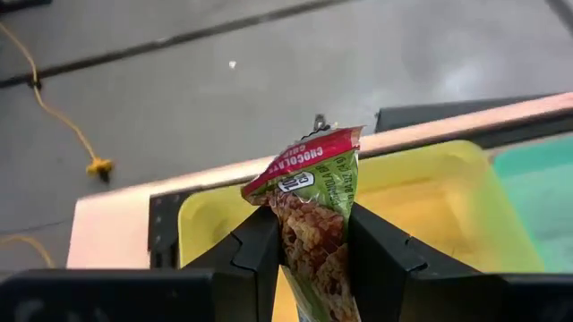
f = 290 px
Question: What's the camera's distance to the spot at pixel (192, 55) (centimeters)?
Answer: Depth: 164.4 cm.

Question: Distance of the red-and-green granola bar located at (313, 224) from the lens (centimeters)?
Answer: Around 8.8 cm.

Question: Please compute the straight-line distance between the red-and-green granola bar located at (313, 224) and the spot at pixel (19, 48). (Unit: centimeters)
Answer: Roughly 265.3 cm in a straight line.

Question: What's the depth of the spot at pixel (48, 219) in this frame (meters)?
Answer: About 1.322 m from the camera.

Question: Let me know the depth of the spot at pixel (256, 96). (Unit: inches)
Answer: Depth: 57.1 in.

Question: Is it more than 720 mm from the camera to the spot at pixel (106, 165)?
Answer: Yes.

